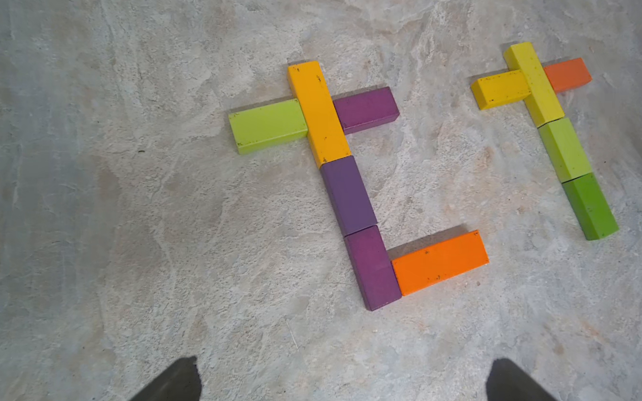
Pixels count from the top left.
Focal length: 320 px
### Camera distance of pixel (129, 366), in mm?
Roughly 230 mm.

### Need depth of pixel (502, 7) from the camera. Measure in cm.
It's about 35.1 cm away.

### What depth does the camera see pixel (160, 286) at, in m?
Roughly 0.243 m from the viewpoint.

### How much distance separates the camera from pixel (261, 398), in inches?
Maybe 9.3 in.

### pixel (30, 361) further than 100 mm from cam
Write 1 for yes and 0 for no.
1

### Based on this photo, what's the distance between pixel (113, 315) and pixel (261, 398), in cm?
It's about 11.5 cm.

